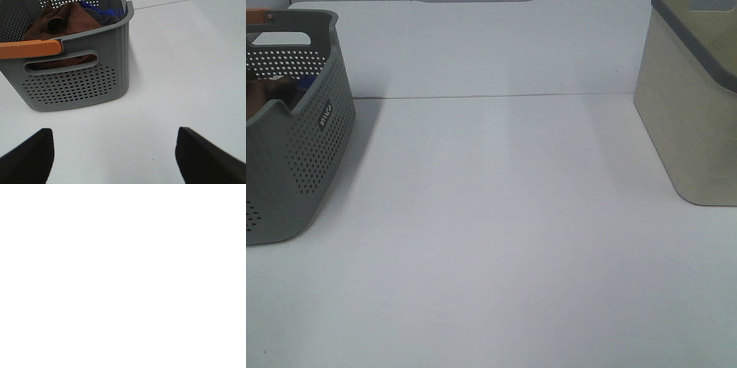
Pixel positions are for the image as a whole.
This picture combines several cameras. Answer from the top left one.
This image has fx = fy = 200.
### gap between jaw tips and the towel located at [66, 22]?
The gap is 0.390 m.

